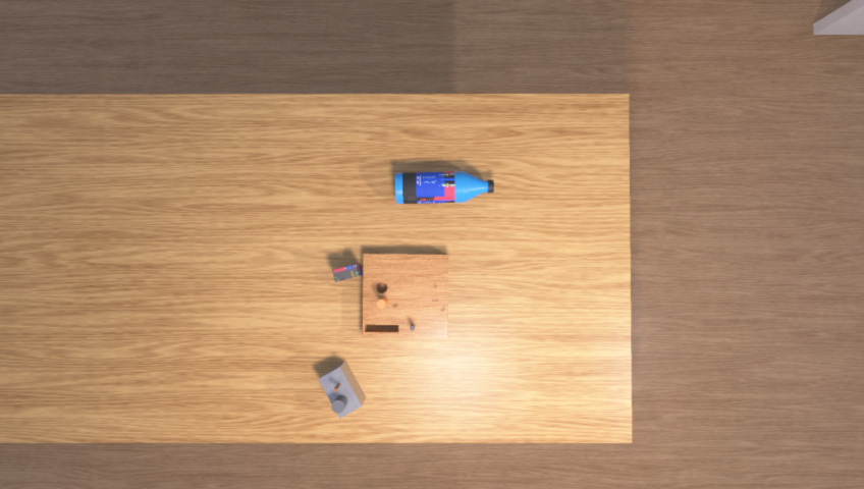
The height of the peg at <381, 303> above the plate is 6.8 cm.
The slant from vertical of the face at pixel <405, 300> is 90°.
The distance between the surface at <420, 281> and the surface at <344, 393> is 28.9 cm.
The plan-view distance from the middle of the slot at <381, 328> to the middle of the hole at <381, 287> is 9.0 cm.
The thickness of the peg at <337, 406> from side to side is 2.7 cm.
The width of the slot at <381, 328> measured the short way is 1.7 cm.
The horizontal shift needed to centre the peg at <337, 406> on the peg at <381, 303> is 22.9 cm.
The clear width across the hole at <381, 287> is 2.6 cm.
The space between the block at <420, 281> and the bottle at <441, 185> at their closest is 11.2 cm.
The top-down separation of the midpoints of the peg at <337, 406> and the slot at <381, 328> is 17.2 cm.
